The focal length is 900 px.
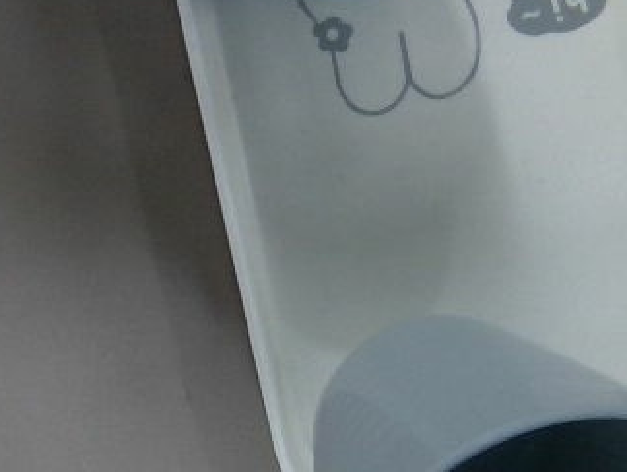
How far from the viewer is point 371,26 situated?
0.249m

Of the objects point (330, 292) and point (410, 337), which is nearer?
point (410, 337)

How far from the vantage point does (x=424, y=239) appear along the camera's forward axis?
26.2cm

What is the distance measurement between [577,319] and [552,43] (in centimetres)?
8.1

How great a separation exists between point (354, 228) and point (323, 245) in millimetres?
10

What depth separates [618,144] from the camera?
0.265 m

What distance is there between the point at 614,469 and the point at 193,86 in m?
0.142

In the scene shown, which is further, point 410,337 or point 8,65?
point 8,65

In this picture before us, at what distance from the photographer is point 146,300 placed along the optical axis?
0.253 m

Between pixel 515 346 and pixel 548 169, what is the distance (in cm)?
8.2

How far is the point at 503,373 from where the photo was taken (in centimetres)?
17.3

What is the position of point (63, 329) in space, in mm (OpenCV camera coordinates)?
(-71, 26, 251)

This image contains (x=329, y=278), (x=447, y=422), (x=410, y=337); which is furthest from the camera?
(x=329, y=278)

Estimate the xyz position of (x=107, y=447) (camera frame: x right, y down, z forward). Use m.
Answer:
(-0.060, 0.062, 0.259)

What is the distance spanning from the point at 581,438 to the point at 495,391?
0.062 meters

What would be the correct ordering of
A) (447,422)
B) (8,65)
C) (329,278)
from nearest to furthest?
(447,422) → (8,65) → (329,278)

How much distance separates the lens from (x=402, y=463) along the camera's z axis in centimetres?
14.3

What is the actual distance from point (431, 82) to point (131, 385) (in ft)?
0.398

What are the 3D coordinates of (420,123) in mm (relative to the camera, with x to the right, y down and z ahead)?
(30, -32, 256)

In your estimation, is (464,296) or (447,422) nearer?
(447,422)

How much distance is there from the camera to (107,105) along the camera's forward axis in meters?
0.243

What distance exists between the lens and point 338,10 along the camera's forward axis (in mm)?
247

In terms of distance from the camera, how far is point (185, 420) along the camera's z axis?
261 millimetres
